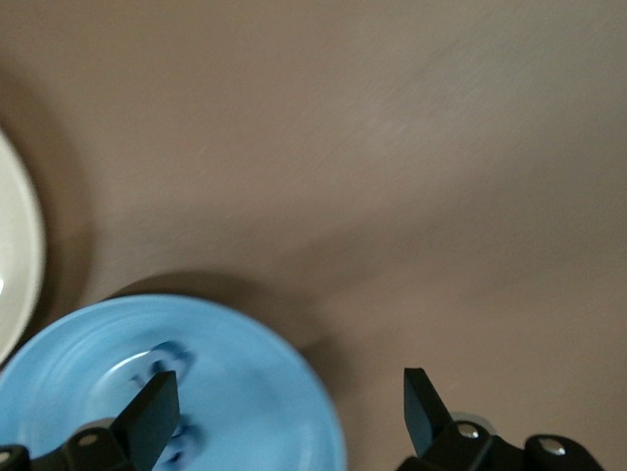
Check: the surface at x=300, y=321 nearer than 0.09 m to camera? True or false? false
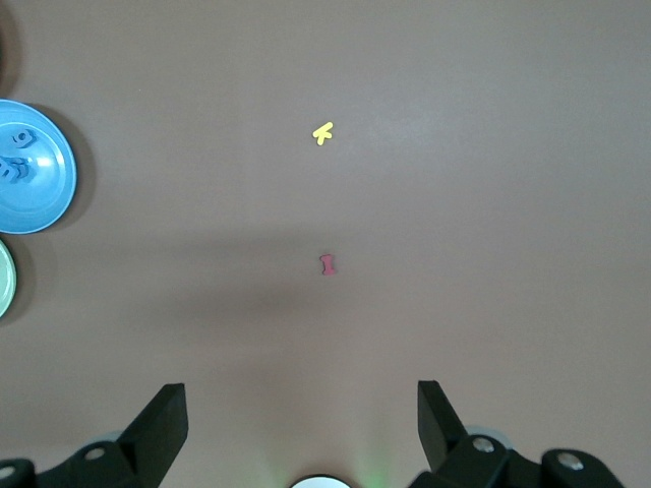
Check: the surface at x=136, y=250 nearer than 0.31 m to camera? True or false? false
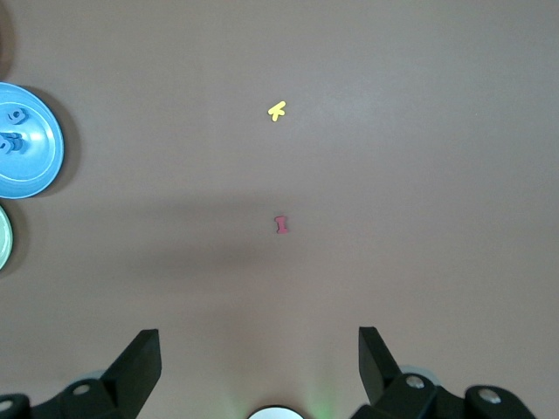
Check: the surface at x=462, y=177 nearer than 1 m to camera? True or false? true
